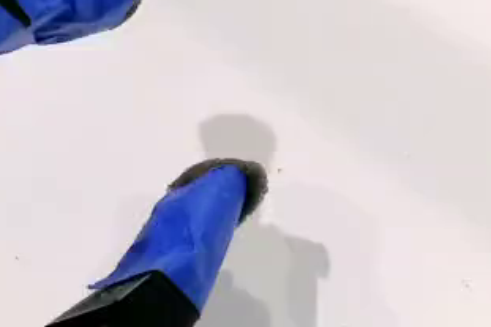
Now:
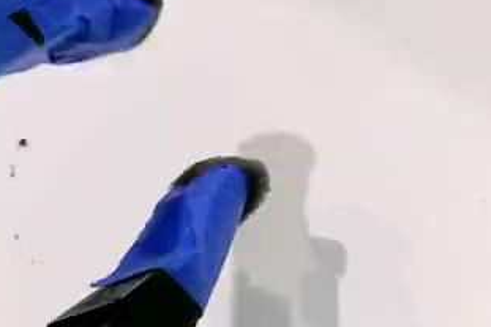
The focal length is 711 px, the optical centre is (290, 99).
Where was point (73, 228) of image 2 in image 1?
out of view
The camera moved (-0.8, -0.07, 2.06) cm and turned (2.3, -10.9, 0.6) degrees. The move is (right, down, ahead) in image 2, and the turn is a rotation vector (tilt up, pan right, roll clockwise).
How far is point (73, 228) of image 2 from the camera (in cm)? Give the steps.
In image 1: out of view, so can't triangulate
Depth ≈ 18.1 cm
